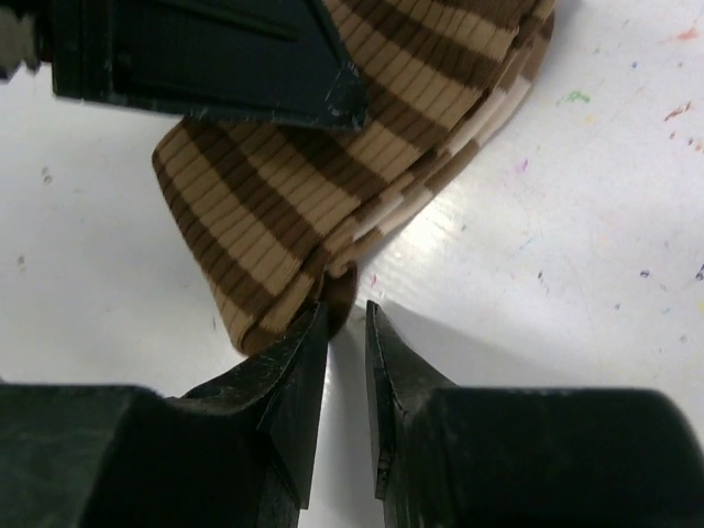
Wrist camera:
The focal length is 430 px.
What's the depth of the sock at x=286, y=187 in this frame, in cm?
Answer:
It's roughly 15.0 centimeters from the lens.
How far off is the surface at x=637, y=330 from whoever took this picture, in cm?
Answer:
About 13.3 centimeters.
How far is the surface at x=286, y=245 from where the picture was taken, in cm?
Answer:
The surface at x=286, y=245 sits about 14.3 centimeters away.
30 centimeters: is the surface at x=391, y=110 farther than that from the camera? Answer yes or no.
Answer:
no
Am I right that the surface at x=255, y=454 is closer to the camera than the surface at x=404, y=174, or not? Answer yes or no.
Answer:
yes
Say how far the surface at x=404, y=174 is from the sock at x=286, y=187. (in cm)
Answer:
That's roughly 4.1 centimeters.
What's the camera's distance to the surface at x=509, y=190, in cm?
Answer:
It's roughly 14.9 centimeters from the lens.
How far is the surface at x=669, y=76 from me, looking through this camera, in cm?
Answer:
Around 14.2 centimeters.
